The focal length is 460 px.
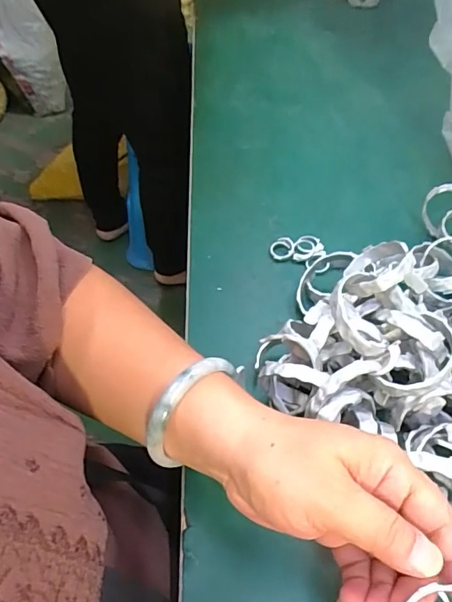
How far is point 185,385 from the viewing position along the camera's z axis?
24.0cm

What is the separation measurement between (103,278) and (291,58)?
493mm

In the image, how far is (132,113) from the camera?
3.351 ft

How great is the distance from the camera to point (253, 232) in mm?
443

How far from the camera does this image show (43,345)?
26.2cm

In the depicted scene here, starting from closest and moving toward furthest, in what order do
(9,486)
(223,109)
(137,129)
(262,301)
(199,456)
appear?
1. (9,486)
2. (199,456)
3. (262,301)
4. (223,109)
5. (137,129)

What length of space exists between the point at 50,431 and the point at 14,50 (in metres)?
1.743

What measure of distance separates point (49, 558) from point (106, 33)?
845 millimetres

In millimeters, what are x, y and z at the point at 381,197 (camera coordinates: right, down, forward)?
(171, -111, 495)

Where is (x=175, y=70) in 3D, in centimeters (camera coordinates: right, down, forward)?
(-8.4, -40.6, 88.4)

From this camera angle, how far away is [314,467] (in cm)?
18.7

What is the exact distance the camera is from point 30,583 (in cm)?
16.8

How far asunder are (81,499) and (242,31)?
734mm

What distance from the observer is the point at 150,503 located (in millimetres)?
353

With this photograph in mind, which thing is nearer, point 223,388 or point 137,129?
point 223,388

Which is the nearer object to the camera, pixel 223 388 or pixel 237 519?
pixel 223 388

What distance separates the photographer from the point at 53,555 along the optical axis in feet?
0.601

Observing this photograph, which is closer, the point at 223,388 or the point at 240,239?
the point at 223,388

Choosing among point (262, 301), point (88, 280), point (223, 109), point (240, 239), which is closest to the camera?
point (88, 280)

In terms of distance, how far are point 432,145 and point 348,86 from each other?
5.54 inches

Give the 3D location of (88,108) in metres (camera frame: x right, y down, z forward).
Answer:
(-0.280, -0.396, 1.052)

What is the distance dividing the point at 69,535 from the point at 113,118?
99.8cm

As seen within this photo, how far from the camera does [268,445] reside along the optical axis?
20.0 centimetres
